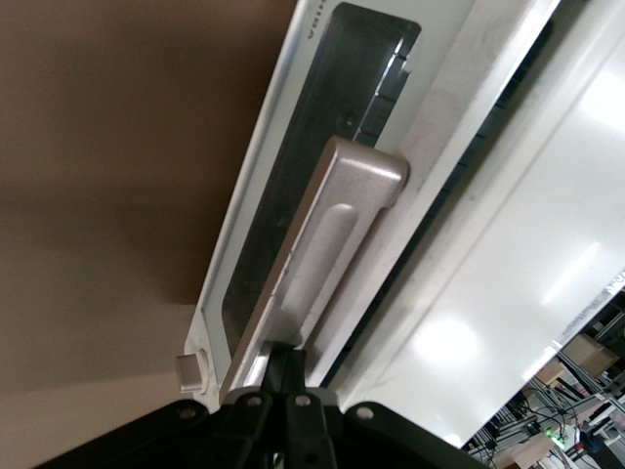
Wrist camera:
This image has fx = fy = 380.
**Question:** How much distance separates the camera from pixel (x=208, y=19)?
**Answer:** About 23.7cm.

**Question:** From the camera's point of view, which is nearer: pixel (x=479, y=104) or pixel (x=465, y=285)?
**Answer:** Pixel (x=479, y=104).

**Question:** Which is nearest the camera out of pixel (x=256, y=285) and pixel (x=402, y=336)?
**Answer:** Pixel (x=402, y=336).

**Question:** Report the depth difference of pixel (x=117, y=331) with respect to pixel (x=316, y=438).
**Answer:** About 27.0cm.

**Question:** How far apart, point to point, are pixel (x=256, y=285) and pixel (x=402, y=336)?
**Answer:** About 12.5cm.

